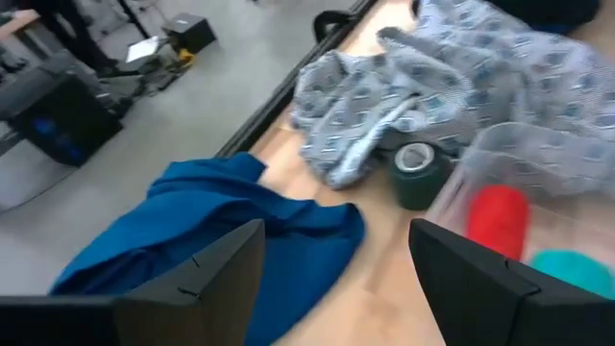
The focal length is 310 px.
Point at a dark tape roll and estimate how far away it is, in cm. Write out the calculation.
Pixel: (421, 167)
Opposite edges: (402, 205), (432, 145)
Apparent size = √((432 - 402)² + (205 - 145)²) = 67 px
True size ≈ 6.4 cm
Distance from the camera = focal length × true size / apparent size = 310 × 6.4 / 67 = 29.6 cm
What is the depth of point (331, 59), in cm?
40.7
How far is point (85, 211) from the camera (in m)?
1.877
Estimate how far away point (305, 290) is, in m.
0.276
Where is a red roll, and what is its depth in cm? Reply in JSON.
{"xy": [498, 217], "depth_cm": 22.9}
